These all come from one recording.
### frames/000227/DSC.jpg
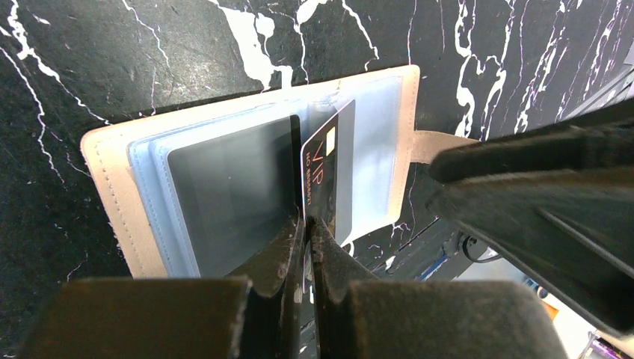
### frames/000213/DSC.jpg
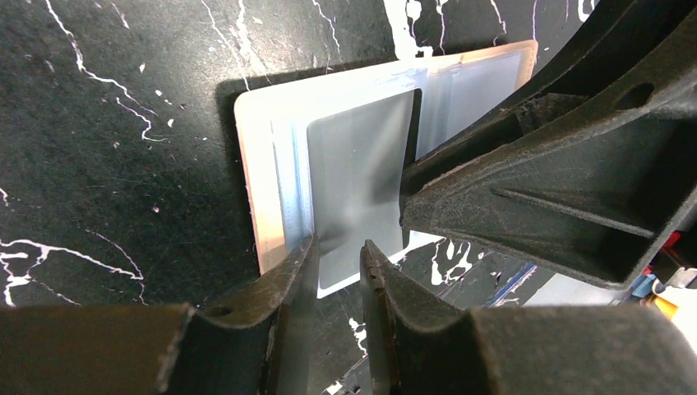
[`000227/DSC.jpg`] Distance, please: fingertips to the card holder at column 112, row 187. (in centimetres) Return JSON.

{"estimate_cm": 7.9}

